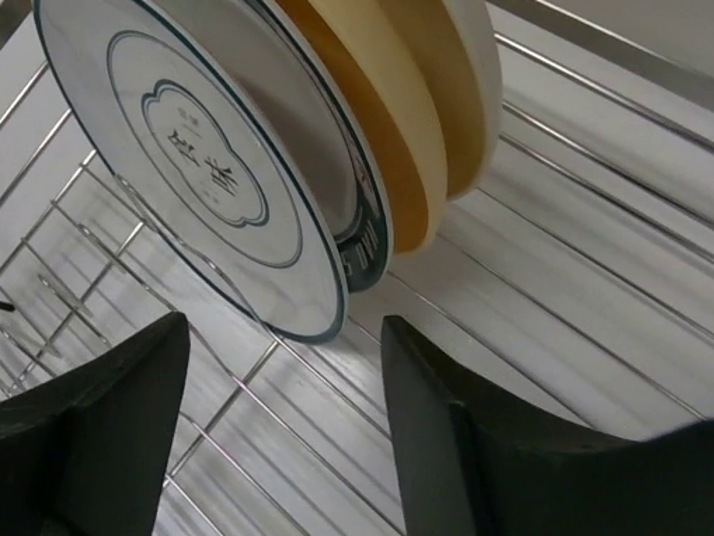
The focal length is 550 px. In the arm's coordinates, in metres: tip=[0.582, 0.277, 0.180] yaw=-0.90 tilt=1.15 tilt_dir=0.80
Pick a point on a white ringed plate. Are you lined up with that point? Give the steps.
White ringed plate: pixel (194, 162)
Spot straight below the gripper: (369, 365)
Gap right in the image ≈ -0.054 m
Gap up in the image ≈ 0.075 m
Image right, in the arm's axes = (cos(yaw), sin(yaw)) = (cos(-0.90), sin(-0.90)) = (0.622, -0.783)
Image up, in the arm's axes = (-sin(yaw), cos(yaw)) = (0.783, 0.622)
Move = gap right × image right + gap up × image up = -0.054 × (0.622, -0.783) + 0.075 × (0.783, 0.622) = (0.025, 0.089) m
New position = tip + move = (0.582, 0.277) + (0.025, 0.089) = (0.607, 0.366) m
Length of the move = √(0.025² + 0.089²) = 0.092 m
Lined up (within 0.02 m)? 0.092 ≥ 0.02, so no
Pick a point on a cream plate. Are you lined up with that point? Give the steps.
Cream plate: pixel (446, 21)
Spot straight below the gripper: (369, 365)
Gap right in the image ≈ 0.047 m
Gap up in the image ≈ 0.071 m
Image right, in the arm's axes = (cos(yaw), sin(yaw)) = (cos(-0.90), sin(-0.90)) = (0.622, -0.783)
Image up, in the arm's axes = (-sin(yaw), cos(yaw)) = (0.783, 0.622)
Move = gap right × image right + gap up × image up = 0.047 × (0.622, -0.783) + 0.071 × (0.783, 0.622) = (0.085, 0.007) m
New position = tip + move = (0.582, 0.277) + (0.085, 0.007) = (0.667, 0.284) m
Length of the move = √(0.085² + 0.007²) = 0.085 m
Lined up (within 0.02 m)? 0.085 ≥ 0.02, so no
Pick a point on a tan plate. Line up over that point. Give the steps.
Tan plate: pixel (371, 80)
Spot straight below the gripper: (369, 365)
Gap right in the image ≈ 0.028 m
Gap up in the image ≈ 0.057 m
Image right, in the arm's axes = (cos(yaw), sin(yaw)) = (cos(-0.90), sin(-0.90)) = (0.622, -0.783)
Image up, in the arm's axes = (-sin(yaw), cos(yaw)) = (0.783, 0.622)
Move = gap right × image right + gap up × image up = 0.028 × (0.622, -0.783) + 0.057 × (0.783, 0.622) = (0.062, 0.014) m
New position = tip + move = (0.582, 0.277) + (0.062, 0.014) = (0.644, 0.291) m
Length of the move = √(0.062² + 0.014²) = 0.064 m
Lined up before the move (within 0.02 m)? 0.064 ≥ 0.02, so no
